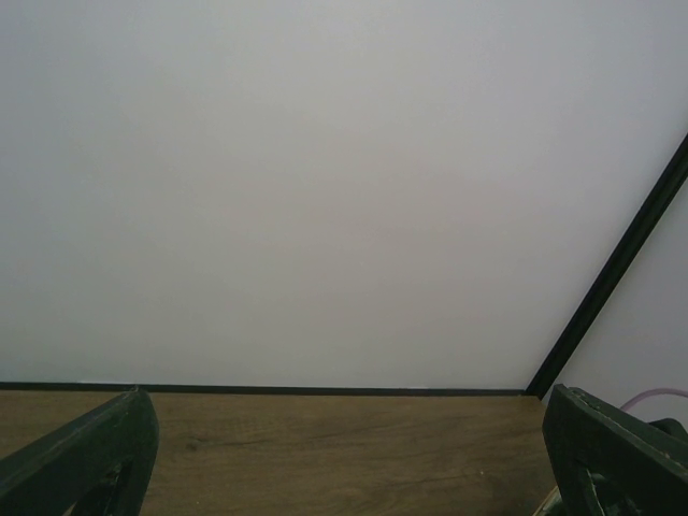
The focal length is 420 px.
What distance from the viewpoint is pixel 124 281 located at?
521 millimetres

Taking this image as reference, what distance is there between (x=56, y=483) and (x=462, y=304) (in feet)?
2.442

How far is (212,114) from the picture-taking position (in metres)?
0.469

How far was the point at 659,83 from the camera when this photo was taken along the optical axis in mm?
682

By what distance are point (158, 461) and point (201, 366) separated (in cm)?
15.8

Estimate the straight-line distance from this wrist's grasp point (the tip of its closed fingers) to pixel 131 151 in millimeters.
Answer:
460

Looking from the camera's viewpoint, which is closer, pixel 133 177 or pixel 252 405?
pixel 133 177

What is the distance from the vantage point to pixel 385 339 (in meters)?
0.731

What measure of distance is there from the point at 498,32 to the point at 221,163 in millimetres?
394

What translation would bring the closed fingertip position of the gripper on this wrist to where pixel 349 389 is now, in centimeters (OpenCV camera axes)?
(0.2, 19.2, 65.1)

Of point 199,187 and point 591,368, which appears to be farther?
point 591,368

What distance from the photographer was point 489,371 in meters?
0.889

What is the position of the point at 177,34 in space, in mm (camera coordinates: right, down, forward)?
(-173, -230, 422)

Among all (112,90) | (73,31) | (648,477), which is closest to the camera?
(648,477)

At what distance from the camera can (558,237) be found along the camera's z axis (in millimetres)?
774

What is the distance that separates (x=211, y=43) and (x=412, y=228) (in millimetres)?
363

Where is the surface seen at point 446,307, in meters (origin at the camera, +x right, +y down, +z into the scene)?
(0.175, 0.083, 0.752)

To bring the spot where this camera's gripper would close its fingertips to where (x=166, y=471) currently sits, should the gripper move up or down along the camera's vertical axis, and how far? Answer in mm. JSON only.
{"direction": "down", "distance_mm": 204}

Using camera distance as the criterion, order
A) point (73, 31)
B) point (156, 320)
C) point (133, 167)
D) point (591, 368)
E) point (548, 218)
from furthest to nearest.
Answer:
1. point (591, 368)
2. point (548, 218)
3. point (156, 320)
4. point (133, 167)
5. point (73, 31)

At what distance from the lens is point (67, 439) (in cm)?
6.9

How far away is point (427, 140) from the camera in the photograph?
0.582 metres

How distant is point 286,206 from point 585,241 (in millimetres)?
597

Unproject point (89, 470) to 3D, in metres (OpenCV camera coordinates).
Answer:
(-0.045, 0.036, 0.072)

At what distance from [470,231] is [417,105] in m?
0.234

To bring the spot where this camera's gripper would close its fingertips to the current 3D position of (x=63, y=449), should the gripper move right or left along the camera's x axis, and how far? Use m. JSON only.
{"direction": "left", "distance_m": 0.046}

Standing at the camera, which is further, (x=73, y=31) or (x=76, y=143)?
(x=76, y=143)

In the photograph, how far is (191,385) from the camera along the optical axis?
2.058 feet
